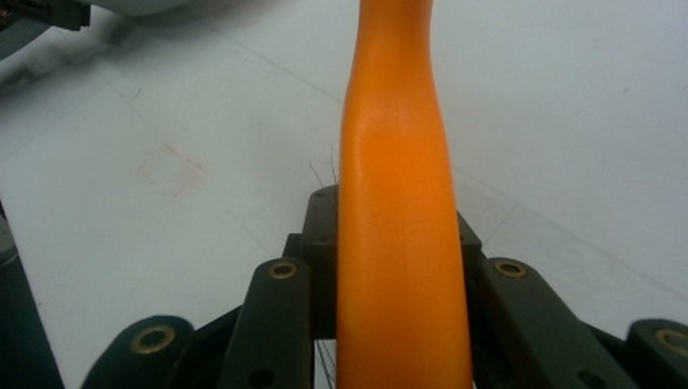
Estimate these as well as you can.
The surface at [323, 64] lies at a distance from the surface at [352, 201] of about 18.4 centimeters.
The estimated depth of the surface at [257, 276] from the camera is 7.2 centimeters.
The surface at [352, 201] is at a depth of 7.7 centimeters.
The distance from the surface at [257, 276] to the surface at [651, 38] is 23.7 centimeters.
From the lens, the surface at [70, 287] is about 19.0 centimeters away.
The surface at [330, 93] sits 22.1 centimeters from the camera.
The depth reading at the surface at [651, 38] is 18.7 centimeters.
